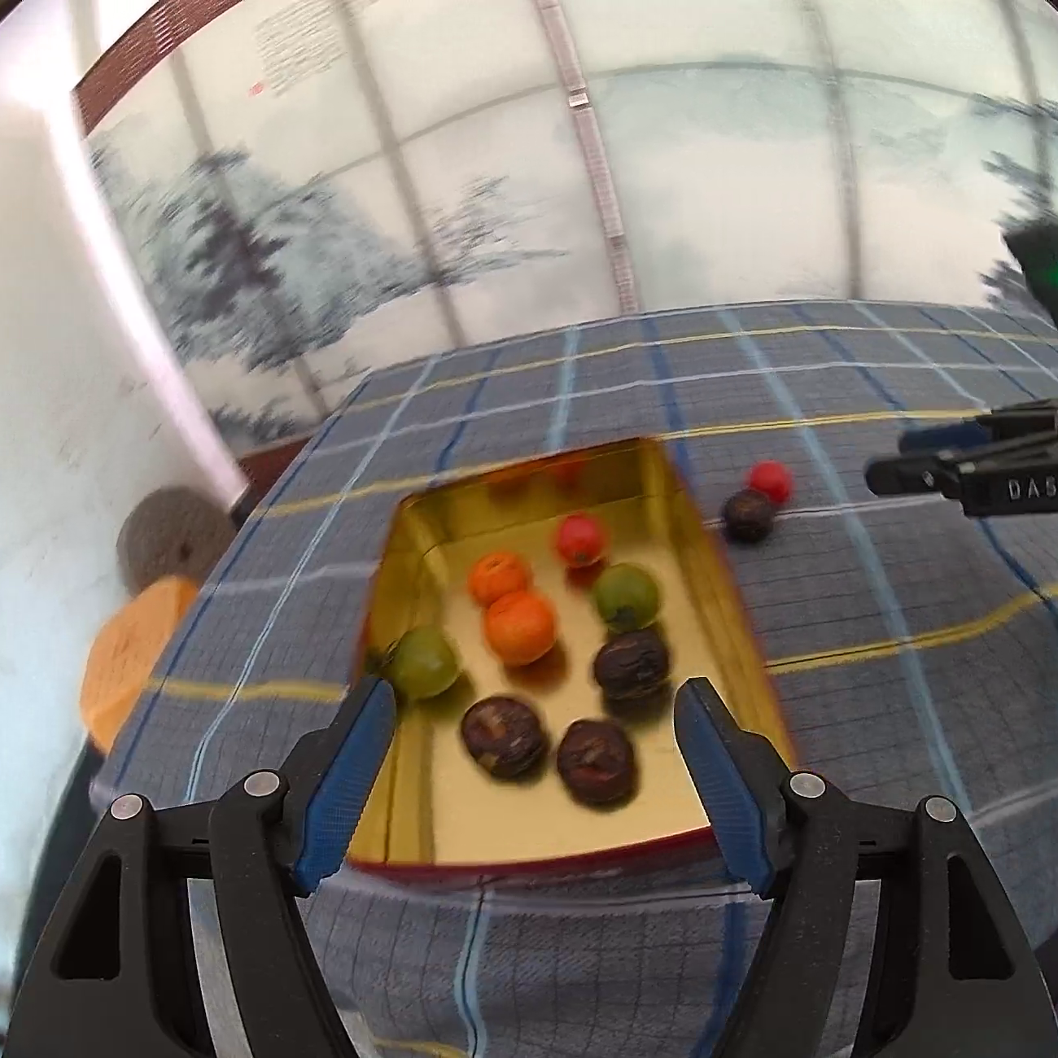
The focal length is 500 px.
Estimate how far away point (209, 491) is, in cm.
158.0
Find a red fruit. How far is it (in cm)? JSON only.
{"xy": [771, 479], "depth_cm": 28.5}
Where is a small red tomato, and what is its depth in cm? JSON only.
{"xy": [581, 541], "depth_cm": 29.0}
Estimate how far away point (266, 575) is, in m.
0.393
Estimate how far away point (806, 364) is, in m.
0.429
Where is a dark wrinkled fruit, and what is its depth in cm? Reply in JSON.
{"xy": [504, 740], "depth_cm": 20.8}
